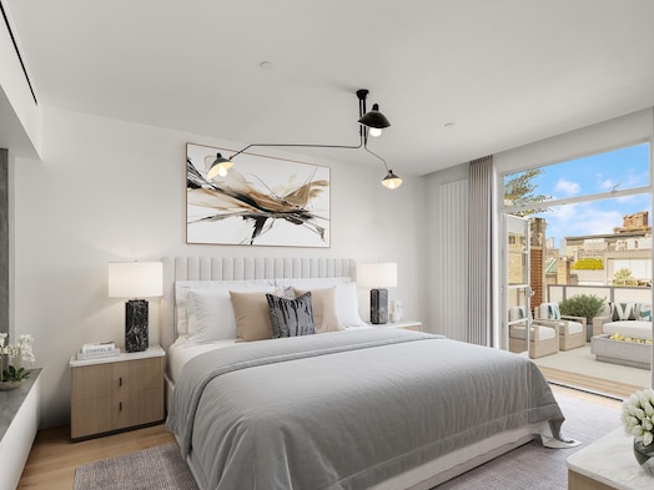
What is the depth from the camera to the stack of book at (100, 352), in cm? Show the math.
Edges: (77, 354), (119, 350)
Actual size parallel to the image plane ≈ 32.8 cm
Apparent size = √((119 − 77)² + (354 − 350)²) = 42 px
Focal length ≈ 380 px
Depth = focal length × actual size ÷ apparent size = 380 × 32.8 ÷ 42 = 296.8 cm
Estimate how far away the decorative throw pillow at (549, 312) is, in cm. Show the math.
Edges: (534, 310), (560, 312)
Actual size parallel to the image plane ≈ 40.6 cm
Apparent size = √((560 − 534)² + (312 − 310)²) = 26 px
Depth = focal length × actual size ÷ apparent size = 380 × 40.6 ÷ 26 = 593.4 cm
